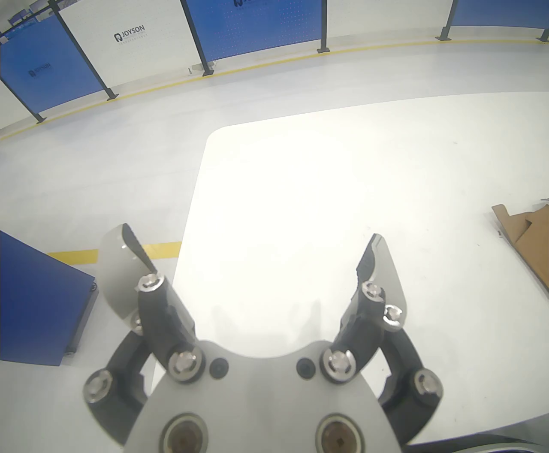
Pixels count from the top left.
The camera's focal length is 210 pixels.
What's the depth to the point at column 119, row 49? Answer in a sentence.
Seen from the camera, the point at column 119, row 49 lies at a depth of 245 cm.
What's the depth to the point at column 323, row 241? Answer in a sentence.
Seen from the camera, the point at column 323, row 241 lies at a depth of 31 cm.
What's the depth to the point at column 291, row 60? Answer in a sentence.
Seen from the camera, the point at column 291, row 60 lies at a depth of 250 cm.
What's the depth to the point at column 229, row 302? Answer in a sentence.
Seen from the camera, the point at column 229, row 302 lies at a depth of 28 cm.
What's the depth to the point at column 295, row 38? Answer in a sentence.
Seen from the camera, the point at column 295, row 38 lies at a depth of 242 cm.
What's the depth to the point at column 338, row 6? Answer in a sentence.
Seen from the camera, the point at column 338, row 6 lies at a depth of 212 cm.
